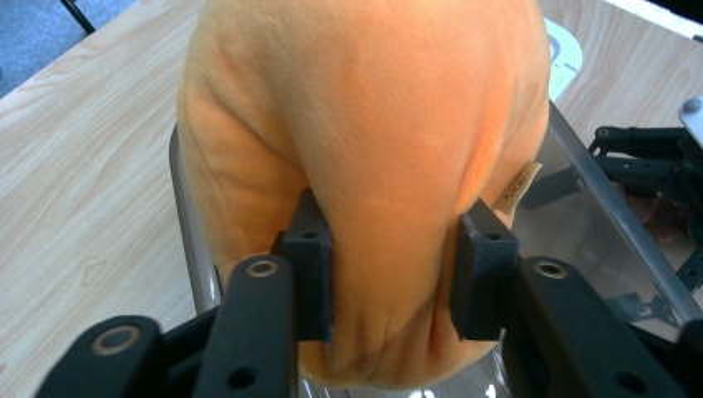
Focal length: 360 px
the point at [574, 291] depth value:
2.6 inches
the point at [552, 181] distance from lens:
9.4 inches
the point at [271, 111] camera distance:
3.3 inches
